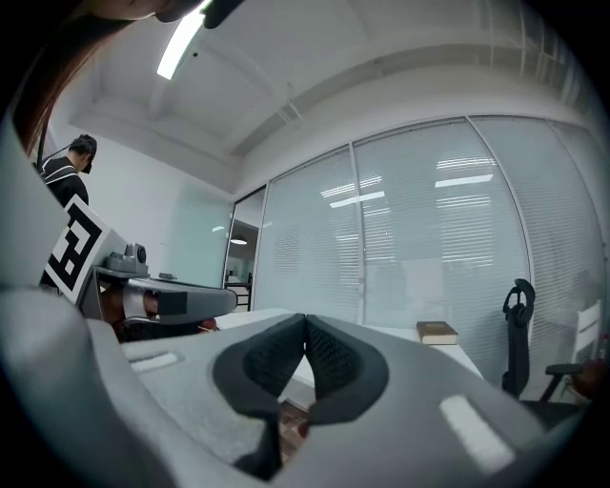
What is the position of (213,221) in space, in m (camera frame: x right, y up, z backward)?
(-1.376, 0.312, -1.918)

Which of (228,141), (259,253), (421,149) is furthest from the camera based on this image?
(228,141)

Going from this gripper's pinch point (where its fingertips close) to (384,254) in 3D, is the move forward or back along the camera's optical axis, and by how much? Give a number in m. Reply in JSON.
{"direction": "forward", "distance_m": 0.723}

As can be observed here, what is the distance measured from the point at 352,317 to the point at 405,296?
1.160 feet

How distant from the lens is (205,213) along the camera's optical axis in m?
1.826

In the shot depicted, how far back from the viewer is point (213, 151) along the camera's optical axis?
1.982m

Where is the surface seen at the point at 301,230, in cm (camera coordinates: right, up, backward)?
(-4.1, 10.8, -124.5)

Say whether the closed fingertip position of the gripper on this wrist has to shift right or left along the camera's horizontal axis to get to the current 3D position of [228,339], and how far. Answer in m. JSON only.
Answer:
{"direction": "left", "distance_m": 0.036}

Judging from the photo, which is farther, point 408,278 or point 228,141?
point 228,141

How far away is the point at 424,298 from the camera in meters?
0.636

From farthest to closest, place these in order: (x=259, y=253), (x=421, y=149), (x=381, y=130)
(x=259, y=253) > (x=381, y=130) > (x=421, y=149)

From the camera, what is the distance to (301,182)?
1.399 meters

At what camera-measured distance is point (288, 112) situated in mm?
1663

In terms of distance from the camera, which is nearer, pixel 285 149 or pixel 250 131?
pixel 285 149

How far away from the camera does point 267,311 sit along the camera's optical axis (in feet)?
3.318

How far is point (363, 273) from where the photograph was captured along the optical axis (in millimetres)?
867

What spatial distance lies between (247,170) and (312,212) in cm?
171.2

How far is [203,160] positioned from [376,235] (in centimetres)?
267.6

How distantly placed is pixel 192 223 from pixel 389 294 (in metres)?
2.331

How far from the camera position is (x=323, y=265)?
1051 mm

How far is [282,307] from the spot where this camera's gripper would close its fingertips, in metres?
1.185

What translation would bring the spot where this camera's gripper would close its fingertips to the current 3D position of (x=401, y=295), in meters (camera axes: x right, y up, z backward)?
(0.557, -0.256, -0.607)

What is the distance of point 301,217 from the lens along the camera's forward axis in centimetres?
127.8

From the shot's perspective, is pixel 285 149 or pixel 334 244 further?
pixel 285 149

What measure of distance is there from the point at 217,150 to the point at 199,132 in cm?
47.5

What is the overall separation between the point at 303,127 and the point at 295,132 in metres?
0.129

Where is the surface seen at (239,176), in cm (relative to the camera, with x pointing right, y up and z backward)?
(-118.4, 116.8, -229.2)
